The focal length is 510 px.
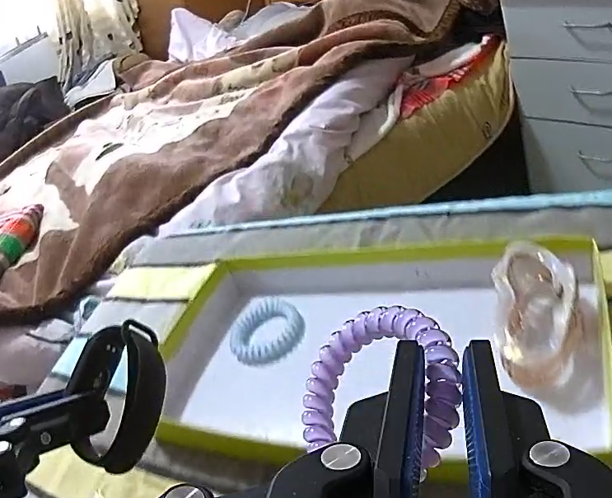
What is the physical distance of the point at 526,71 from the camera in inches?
36.92

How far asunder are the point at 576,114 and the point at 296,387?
2.928ft

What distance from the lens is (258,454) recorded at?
0.262 m

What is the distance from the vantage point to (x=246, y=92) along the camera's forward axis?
47.30 inches

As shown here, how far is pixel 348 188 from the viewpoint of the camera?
861 mm

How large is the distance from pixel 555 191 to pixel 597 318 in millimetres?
918

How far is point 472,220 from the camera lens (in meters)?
0.383

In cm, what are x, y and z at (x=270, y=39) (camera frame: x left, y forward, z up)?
(12.5, 138.2, 59.5)

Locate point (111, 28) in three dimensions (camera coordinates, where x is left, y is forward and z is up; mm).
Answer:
(1147, 2498, 1170)

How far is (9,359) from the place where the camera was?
58.9cm

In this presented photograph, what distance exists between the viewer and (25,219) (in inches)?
35.48

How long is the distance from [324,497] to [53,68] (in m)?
2.913

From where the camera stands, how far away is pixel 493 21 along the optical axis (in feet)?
3.322

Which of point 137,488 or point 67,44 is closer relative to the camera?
point 137,488

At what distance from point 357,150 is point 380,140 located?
2.02 inches

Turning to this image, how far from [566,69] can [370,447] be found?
100.4 cm

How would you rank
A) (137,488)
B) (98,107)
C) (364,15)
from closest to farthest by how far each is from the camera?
(137,488) < (364,15) < (98,107)

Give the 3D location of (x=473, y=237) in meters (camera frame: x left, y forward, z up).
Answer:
(-0.125, 0.366, 0.009)

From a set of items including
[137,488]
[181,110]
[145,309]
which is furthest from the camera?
[181,110]

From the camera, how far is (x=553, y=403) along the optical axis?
22.9cm

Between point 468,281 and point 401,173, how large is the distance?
2.050 ft

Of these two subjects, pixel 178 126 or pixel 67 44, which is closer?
pixel 178 126

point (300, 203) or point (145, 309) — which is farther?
point (300, 203)
